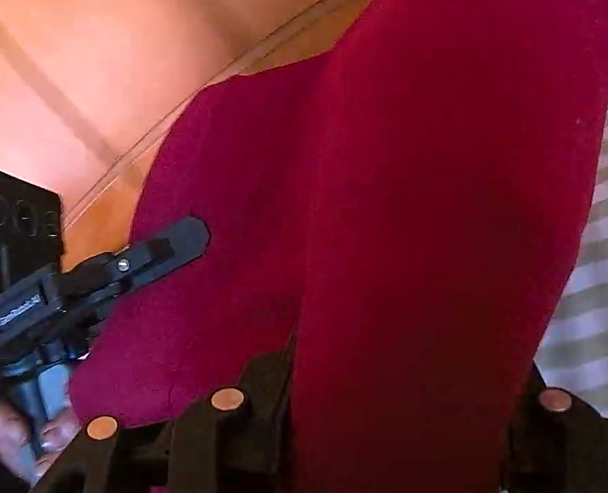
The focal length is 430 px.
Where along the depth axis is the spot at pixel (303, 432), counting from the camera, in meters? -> 0.078 m
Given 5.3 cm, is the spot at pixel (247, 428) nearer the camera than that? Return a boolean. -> False
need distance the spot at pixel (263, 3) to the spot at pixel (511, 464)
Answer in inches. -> 21.0 in
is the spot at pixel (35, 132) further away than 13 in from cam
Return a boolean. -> True
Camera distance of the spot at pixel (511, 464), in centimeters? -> 6.2 cm
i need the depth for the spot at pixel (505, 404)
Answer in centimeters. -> 7.1 cm
